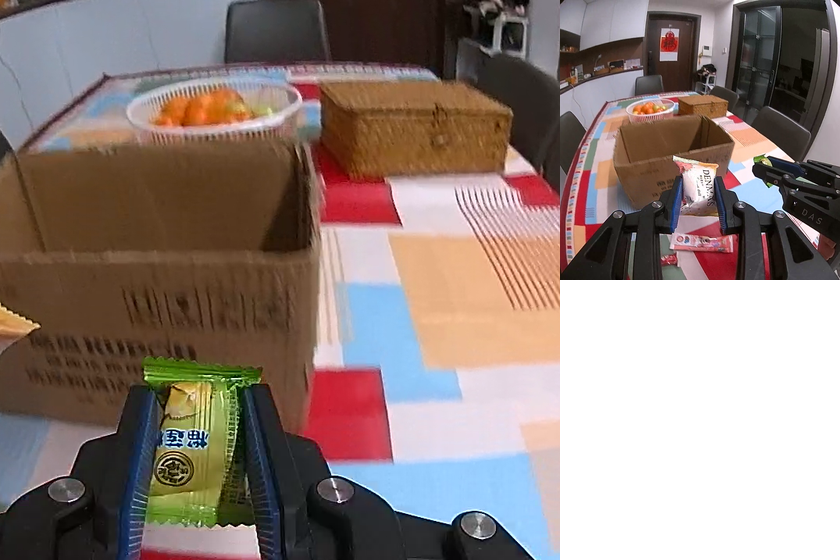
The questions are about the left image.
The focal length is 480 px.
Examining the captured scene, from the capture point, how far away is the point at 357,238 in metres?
0.501

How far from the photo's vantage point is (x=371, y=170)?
0.602m

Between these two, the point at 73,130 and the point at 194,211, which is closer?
the point at 194,211

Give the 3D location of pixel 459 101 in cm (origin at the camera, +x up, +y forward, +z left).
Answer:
(24.2, 60.5, -25.7)

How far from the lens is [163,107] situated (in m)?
0.724

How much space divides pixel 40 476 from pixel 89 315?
0.132 meters

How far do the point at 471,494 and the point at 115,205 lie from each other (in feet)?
1.083

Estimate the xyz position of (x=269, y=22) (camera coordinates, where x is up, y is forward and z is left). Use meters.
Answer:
(0.937, 1.590, 0.010)

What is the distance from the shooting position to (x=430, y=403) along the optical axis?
330mm

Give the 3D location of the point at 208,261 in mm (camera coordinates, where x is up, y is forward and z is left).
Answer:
(8, 213, 32)

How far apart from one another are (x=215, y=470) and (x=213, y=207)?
27.5 centimetres

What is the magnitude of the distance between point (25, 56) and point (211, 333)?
5.846 feet

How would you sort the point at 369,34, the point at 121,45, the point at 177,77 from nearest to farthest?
the point at 177,77 → the point at 121,45 → the point at 369,34

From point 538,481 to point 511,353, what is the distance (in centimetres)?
12.0

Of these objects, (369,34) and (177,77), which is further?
(369,34)

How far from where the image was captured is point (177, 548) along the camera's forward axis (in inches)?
9.61

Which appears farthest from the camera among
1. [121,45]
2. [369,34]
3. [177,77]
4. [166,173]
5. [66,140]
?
[369,34]

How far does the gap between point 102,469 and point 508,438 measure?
1.007ft

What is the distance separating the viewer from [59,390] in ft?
0.933

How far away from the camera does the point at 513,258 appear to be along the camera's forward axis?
46.9 cm

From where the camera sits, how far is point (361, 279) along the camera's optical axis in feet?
1.462

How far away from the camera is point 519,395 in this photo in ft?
1.084

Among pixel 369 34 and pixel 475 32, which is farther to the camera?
pixel 369 34
